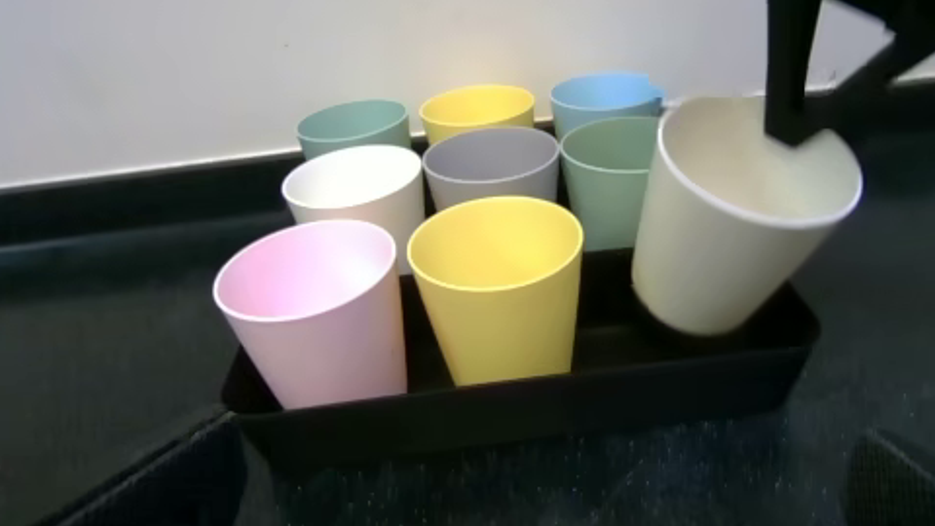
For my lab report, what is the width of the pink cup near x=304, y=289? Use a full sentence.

The real-world width of the pink cup near x=304, y=289 is close to 6.4 centimetres.

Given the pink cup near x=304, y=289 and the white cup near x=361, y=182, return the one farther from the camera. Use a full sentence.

In terms of distance to the camera, between the pink cup near x=304, y=289 and the white cup near x=361, y=182 the larger belongs to the white cup.

